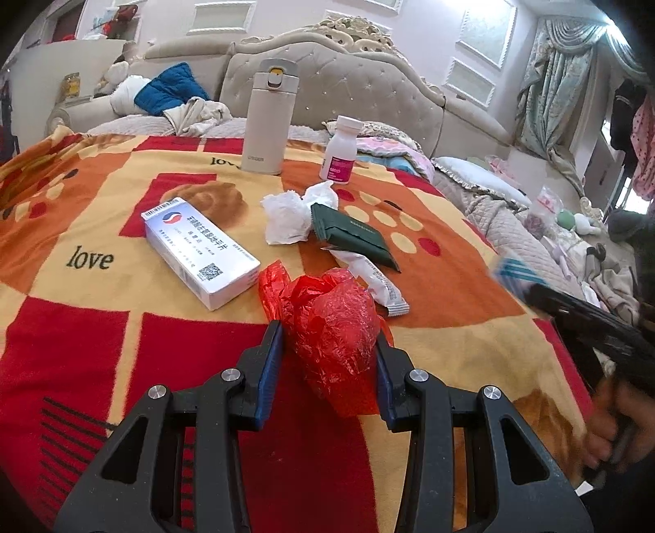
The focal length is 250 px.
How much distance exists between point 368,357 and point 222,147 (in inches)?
17.95

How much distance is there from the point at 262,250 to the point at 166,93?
1.639 m

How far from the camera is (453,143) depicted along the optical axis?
5.018 ft

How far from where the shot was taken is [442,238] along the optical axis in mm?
316

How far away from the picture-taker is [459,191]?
1.299 meters

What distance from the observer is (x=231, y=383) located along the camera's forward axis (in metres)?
0.072

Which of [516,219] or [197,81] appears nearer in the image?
[516,219]

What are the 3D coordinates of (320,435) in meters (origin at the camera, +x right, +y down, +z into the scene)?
(-0.002, 0.085, 0.109)

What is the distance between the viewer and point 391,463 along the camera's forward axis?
0.101m

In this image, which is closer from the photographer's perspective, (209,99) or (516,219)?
(516,219)

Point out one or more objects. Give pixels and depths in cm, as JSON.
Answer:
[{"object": "crumpled red plastic bag", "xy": [333, 328], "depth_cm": 10.0}, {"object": "dark green packet", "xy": [354, 238], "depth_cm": 21.5}, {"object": "crumpled white tissue", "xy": [292, 215], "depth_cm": 21.2}, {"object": "pink label", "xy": [340, 169], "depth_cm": 36.6}, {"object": "beige thermos", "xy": [268, 119], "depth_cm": 29.2}, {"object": "white sachet", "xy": [374, 283], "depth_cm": 19.5}]

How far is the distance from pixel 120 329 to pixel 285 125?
316 millimetres

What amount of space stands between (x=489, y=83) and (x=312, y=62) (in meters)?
1.492

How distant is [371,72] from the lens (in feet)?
3.892

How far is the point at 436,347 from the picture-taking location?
0.175 meters

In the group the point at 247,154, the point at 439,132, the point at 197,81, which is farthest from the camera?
the point at 439,132

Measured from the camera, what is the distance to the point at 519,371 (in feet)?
0.537

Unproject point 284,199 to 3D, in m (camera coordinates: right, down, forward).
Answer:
(-0.033, -0.057, 0.205)
